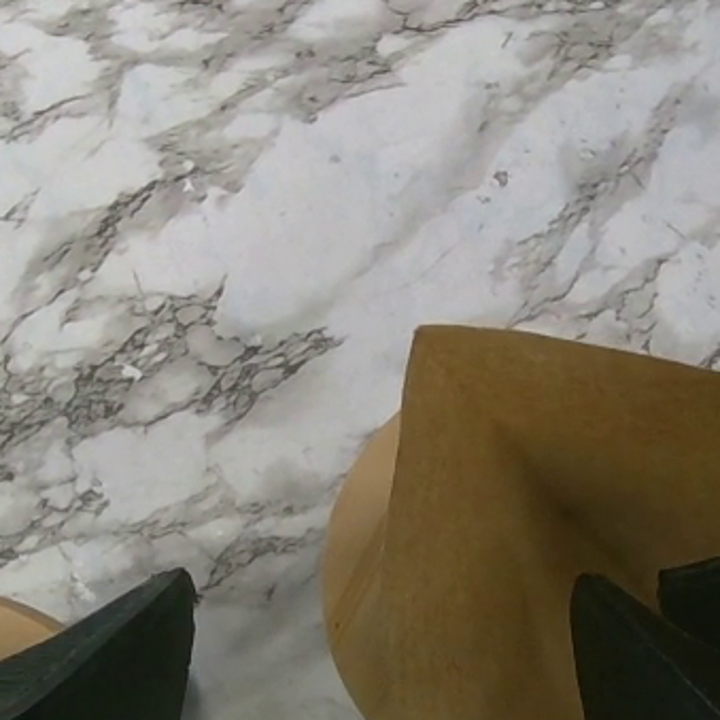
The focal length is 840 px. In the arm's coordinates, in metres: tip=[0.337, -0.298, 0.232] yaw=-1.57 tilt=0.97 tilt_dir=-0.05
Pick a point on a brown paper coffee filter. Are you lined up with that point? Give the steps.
Brown paper coffee filter: pixel (536, 464)
Going straight down, the gripper lands at: (381, 591)
Gap right in the image ≈ 0.025 m
Gap up in the image ≈ 0.021 m
Image right, in the arm's axes = (cos(yaw), sin(yaw)) = (cos(-1.57), sin(-1.57)) = (0.001, -1.000)
Image up, in the arm's axes = (-sin(yaw), cos(yaw)) = (1.000, 0.001)
Move = gap right × image right + gap up × image up = 0.025 × (0.001, -1.000) + 0.021 × (1.000, 0.001) = (0.021, -0.025) m
Goal = tip + move = (0.337, -0.298) + (0.021, -0.025) = (0.358, -0.323) m
Length of the move = √(0.021² + (-0.025)²) = 0.033 m
Lined up (within 0.02 m)? 0.033 ≥ 0.02, so no
